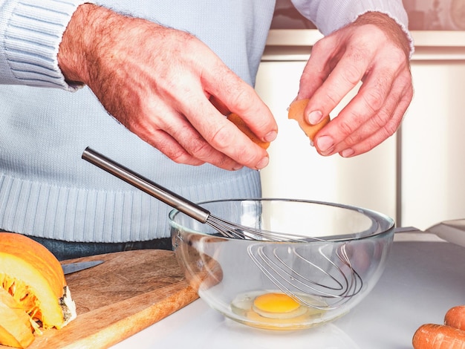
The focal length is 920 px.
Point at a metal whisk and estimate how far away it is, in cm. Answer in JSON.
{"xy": [260, 252], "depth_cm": 74.7}
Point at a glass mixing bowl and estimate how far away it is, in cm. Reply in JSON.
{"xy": [283, 266], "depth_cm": 76.1}
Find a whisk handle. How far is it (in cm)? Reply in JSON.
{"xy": [147, 186], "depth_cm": 80.8}
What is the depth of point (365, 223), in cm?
88.8
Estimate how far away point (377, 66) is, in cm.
95.7
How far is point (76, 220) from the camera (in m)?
1.130
